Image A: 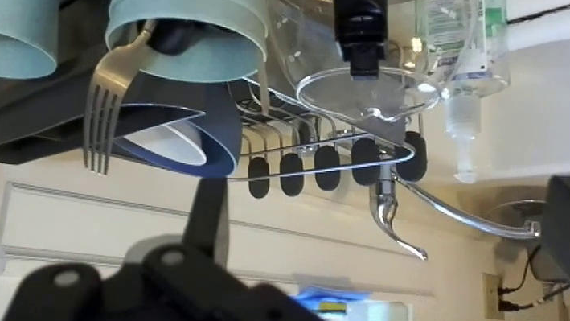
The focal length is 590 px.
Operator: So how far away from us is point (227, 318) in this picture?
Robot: 92 millimeters
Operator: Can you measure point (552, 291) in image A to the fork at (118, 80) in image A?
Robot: 1484 millimeters
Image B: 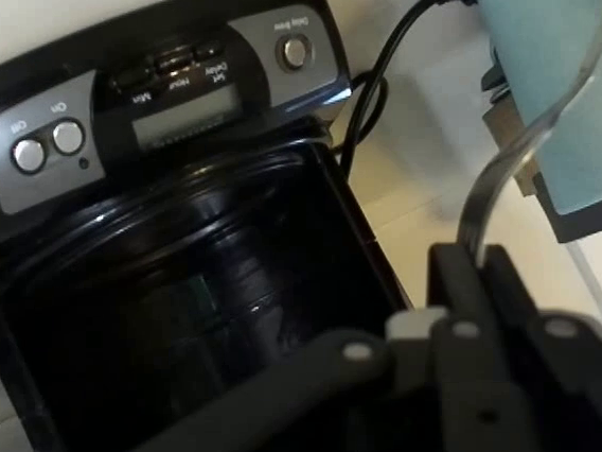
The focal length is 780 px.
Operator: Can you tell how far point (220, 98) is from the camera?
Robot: 264 millimeters
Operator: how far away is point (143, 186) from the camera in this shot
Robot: 274 millimeters
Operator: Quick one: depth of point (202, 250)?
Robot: 409 millimeters
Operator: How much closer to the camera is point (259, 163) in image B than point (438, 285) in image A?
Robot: 1056 millimeters
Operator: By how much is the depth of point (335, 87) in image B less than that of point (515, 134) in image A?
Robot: 713 millimeters
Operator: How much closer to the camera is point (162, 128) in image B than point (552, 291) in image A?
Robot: 1282 millimeters
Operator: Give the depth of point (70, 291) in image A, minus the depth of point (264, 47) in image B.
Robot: -163 millimeters
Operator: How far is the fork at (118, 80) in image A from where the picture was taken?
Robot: 335 millimeters
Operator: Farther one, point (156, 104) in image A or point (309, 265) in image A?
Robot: Point (309, 265) in image A
